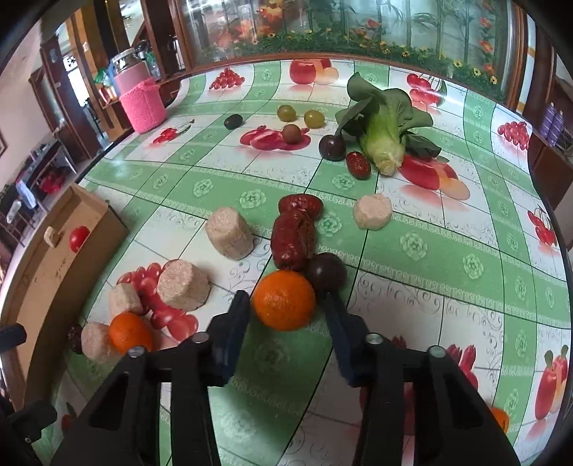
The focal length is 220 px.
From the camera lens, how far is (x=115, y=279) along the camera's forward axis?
15.0 centimetres

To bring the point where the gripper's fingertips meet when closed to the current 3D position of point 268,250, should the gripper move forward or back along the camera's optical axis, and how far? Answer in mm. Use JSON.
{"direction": "forward", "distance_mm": 23}

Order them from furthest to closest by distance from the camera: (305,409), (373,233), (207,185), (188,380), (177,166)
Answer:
(177,166) > (207,185) > (373,233) > (305,409) > (188,380)

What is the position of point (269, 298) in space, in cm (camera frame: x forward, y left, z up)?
(10.4, 0.7, -2.9)

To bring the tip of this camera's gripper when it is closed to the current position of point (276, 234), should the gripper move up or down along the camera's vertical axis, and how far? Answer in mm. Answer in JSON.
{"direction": "up", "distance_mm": 40}

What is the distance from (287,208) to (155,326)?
0.407 ft

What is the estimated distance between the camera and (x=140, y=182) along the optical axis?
0.227m

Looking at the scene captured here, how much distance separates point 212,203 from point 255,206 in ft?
0.135

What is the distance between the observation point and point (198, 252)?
0.516ft

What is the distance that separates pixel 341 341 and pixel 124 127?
2.287 meters

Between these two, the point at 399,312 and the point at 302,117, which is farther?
the point at 302,117

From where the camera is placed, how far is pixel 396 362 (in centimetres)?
6.0

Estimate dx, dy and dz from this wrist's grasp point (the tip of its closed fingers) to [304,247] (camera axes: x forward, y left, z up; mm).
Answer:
(3, -11, 32)

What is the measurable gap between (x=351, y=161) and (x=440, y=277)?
0.122 metres

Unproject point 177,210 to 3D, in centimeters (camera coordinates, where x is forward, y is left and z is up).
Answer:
(18.7, 9.9, 2.7)

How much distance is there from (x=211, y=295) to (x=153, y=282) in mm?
53

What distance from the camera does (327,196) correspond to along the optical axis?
0.177 meters

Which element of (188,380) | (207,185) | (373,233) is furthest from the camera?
(207,185)

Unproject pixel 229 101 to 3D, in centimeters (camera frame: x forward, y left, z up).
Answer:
(34.8, 10.3, 25.9)

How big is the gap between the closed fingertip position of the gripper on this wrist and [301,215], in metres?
0.053

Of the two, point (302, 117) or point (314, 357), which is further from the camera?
point (302, 117)

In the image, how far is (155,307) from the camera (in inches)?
5.26

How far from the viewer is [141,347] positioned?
0.066 m

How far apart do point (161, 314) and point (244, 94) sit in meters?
0.393

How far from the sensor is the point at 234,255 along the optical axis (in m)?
0.142

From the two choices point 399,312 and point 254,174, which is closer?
point 399,312

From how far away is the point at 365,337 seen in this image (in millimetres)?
76
